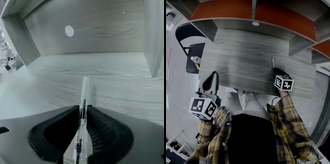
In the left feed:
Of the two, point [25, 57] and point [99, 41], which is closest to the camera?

point [99, 41]

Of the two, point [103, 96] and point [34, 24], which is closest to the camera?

point [103, 96]

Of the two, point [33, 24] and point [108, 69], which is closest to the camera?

point [108, 69]

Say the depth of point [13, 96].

about 10.8 inches

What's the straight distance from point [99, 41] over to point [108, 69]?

about 5.3 inches

